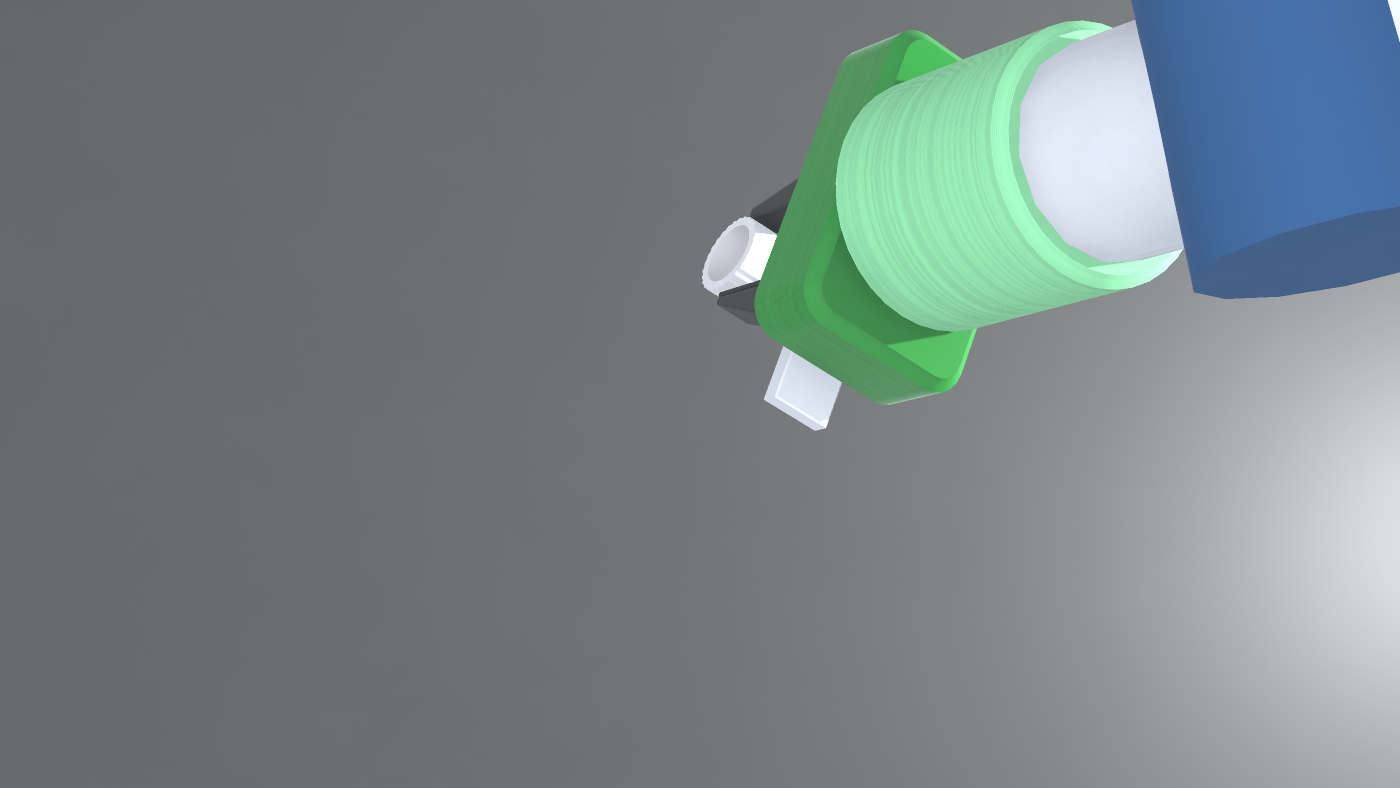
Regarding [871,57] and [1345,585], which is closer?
[871,57]

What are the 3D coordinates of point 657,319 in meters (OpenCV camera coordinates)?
(-0.017, -0.030, 1.203)

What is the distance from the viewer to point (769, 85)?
1225 mm

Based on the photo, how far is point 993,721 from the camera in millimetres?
1172

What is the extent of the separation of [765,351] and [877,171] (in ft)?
1.50

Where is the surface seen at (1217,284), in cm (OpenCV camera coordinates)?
(11.5, -2.4, 66.6)

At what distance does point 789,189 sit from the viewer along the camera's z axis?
84.0cm

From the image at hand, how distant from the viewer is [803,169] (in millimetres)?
791

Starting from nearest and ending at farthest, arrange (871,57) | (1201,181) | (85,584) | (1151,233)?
(1201,181) → (1151,233) → (871,57) → (85,584)

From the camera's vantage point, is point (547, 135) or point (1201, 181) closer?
point (1201, 181)

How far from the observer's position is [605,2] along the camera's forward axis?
1.23 m

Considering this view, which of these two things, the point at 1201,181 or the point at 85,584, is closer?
the point at 1201,181

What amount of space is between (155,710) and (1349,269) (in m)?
0.62

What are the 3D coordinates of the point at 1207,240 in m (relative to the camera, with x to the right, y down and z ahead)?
(0.109, -0.033, 0.646)

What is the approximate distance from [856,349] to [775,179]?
45.6 centimetres

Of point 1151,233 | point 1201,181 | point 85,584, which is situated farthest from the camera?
point 85,584

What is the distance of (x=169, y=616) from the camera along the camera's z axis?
1172 millimetres

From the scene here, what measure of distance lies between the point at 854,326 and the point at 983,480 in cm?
44.0

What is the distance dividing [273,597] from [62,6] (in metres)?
0.26

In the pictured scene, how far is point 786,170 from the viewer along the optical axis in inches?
47.93

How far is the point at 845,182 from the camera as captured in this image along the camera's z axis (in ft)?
2.48

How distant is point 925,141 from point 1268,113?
0.385 feet

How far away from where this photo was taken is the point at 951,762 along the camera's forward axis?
1.17 m
